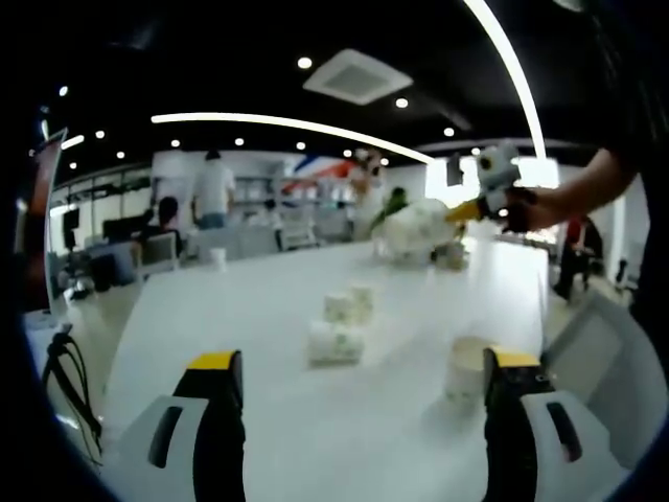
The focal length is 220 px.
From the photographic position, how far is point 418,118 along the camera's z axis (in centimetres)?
370.8

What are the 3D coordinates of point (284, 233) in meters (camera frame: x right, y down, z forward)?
(-0.995, -0.316, 2.900)

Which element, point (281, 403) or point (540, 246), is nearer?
point (281, 403)

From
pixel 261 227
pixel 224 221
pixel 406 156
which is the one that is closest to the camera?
pixel 261 227

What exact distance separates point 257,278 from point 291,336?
1.362 feet

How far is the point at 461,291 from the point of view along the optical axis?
644 millimetres

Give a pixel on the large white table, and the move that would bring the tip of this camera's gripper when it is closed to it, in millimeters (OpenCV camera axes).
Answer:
(261,315), offset (-226, 87, 358)

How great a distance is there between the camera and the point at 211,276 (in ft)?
2.423

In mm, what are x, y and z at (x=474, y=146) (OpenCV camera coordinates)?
(2821, -2685, 4438)

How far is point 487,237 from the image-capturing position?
16.346 feet

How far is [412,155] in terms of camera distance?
5622mm

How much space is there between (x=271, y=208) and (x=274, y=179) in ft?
3.584

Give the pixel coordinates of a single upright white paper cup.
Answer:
[467, 367]

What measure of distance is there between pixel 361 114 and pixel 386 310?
433.3 centimetres

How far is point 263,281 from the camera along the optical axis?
0.719 metres

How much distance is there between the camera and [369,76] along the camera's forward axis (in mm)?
1813

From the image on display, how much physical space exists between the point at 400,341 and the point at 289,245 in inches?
108.15

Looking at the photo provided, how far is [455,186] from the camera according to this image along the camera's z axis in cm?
218.2

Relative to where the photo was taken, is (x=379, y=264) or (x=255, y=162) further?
(x=255, y=162)
